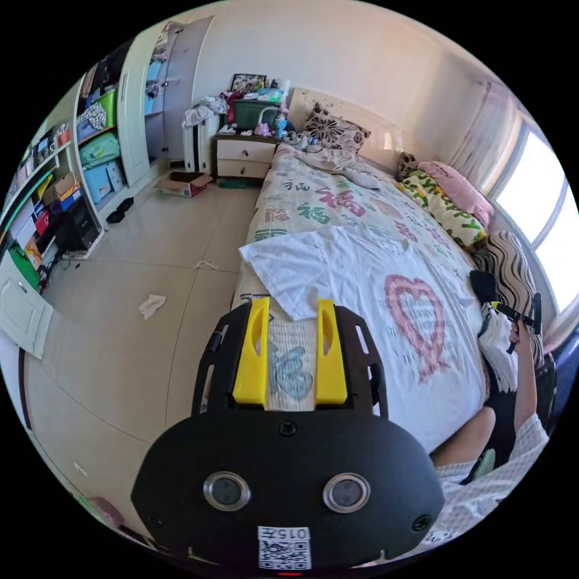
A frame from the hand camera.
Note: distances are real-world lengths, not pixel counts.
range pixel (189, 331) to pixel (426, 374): 0.808 m
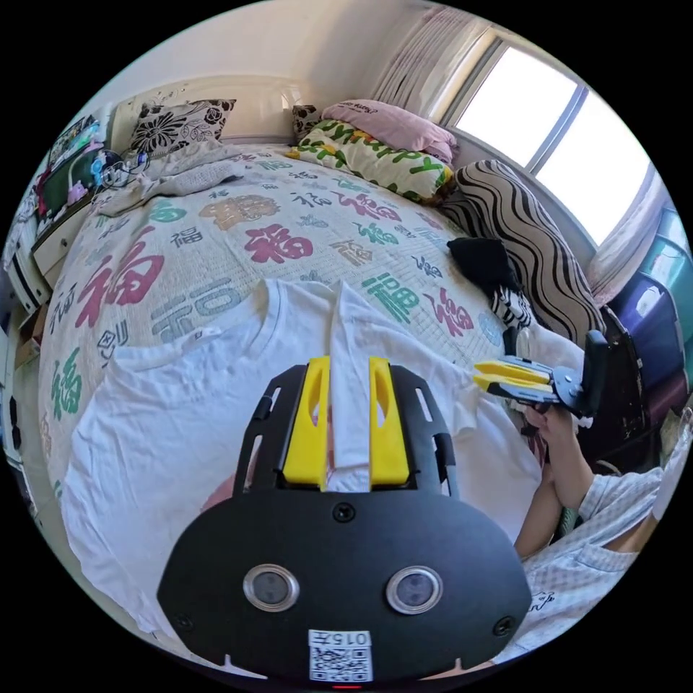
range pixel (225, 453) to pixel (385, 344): 0.223 m
